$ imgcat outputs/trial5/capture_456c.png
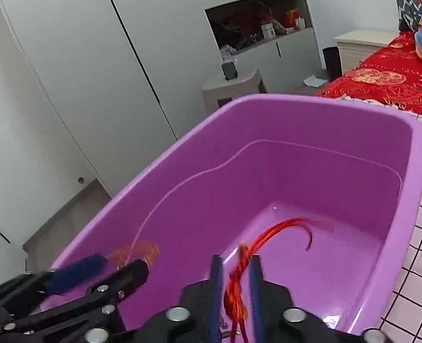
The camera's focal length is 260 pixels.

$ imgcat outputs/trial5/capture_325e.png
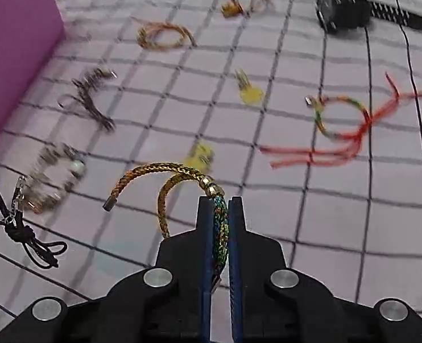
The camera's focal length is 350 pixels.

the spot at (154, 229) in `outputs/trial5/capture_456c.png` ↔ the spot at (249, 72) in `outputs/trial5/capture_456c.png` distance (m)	1.199
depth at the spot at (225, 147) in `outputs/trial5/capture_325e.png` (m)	0.284
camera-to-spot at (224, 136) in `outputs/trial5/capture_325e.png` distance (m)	0.291
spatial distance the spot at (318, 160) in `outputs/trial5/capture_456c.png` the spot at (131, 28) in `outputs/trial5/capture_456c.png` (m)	1.307
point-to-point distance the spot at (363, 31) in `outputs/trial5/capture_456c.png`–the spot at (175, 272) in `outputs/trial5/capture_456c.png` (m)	2.062
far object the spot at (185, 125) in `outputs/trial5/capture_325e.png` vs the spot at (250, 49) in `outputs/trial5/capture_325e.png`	spot at (250, 49) in `outputs/trial5/capture_325e.png`
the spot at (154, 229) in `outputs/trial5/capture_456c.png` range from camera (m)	0.292
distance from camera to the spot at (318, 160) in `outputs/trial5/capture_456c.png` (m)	0.314
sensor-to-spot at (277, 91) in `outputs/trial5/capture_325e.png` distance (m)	0.310
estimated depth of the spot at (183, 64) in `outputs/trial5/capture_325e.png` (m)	0.346
